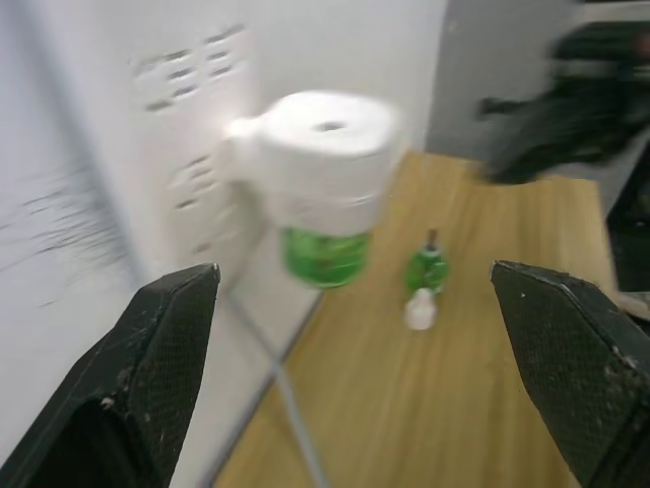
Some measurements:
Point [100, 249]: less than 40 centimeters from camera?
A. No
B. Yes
B. Yes
